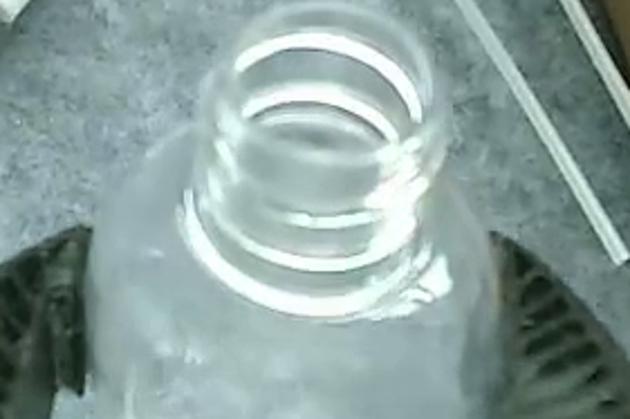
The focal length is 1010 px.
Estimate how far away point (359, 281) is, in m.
0.11
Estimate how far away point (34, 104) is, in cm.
20.7
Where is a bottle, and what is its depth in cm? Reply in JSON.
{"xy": [292, 276], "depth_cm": 10.6}
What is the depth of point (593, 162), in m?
0.21
